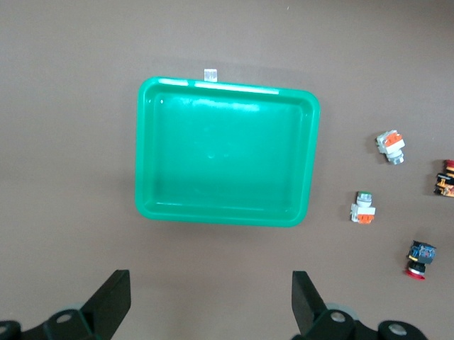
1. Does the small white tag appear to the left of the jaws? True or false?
True.
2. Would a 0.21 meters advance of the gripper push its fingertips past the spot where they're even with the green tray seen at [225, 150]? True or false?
False.
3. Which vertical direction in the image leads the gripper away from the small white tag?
down
